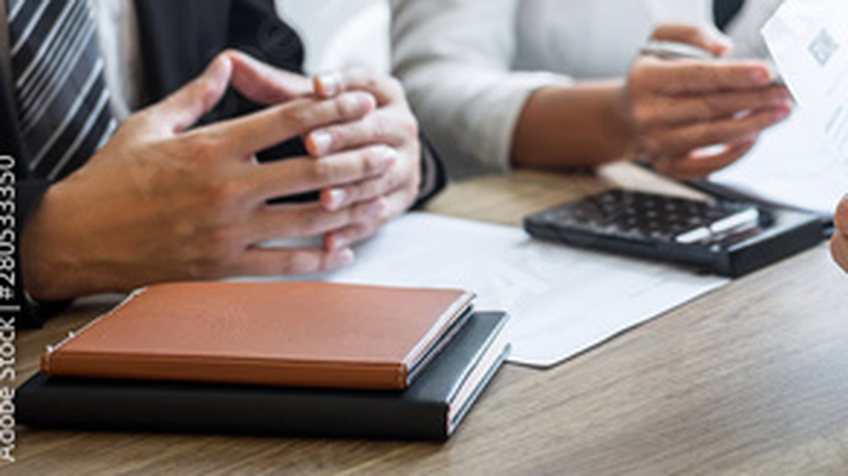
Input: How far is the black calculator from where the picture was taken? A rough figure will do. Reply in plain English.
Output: The camera's distance to the black calculator comes out to 45 in.
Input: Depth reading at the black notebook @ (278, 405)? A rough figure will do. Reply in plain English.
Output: Measured from the camera, the black notebook @ (278, 405) is 37 in away.
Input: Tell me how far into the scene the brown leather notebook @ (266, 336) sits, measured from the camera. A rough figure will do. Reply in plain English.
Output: The image puts the brown leather notebook @ (266, 336) at a depth of 38 in.
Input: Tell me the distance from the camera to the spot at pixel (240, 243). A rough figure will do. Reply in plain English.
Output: The range from the camera to the spot at pixel (240, 243) is 43 in.
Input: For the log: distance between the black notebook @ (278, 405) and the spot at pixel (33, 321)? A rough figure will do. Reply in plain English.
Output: The actual distance between the black notebook @ (278, 405) and the spot at pixel (33, 321) is close to 7 in.
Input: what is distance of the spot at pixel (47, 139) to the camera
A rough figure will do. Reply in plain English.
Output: The estimated depth of the spot at pixel (47, 139) from the camera is 48 in.
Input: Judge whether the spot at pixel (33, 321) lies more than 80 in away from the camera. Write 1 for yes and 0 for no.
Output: 0
